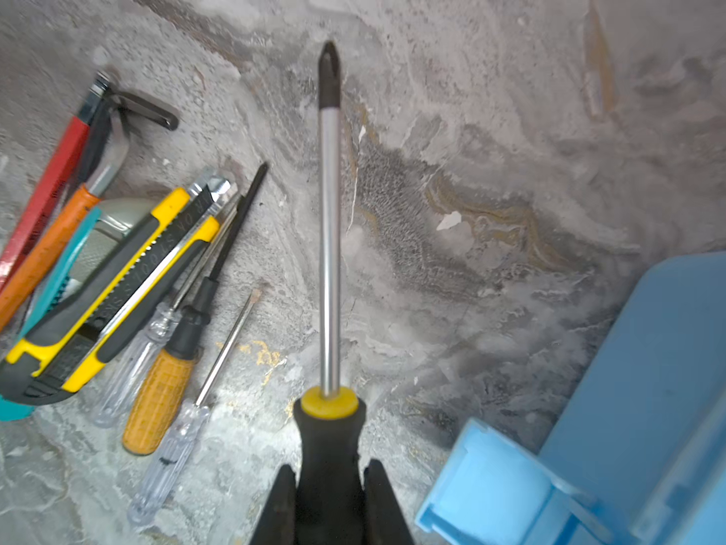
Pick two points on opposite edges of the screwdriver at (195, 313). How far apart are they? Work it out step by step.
Actual size ≈ 15.7 cm
Edge pixels: (135, 453), (258, 169)
Size in pixels = √((258 - 135)² + (453 - 169)²) = 309 px
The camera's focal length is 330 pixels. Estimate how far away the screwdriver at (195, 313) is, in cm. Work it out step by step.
Distance from the camera = focal length · actual size / size in pixels = 330 · 15.7 / 309 = 16.8 cm
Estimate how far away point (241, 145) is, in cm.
18.4
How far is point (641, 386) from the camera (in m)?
0.125
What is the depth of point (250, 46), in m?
0.181
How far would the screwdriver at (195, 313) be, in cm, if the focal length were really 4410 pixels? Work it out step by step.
Distance from the camera = focal length · actual size / size in pixels = 4410 · 15.7 / 309 = 224.1 cm
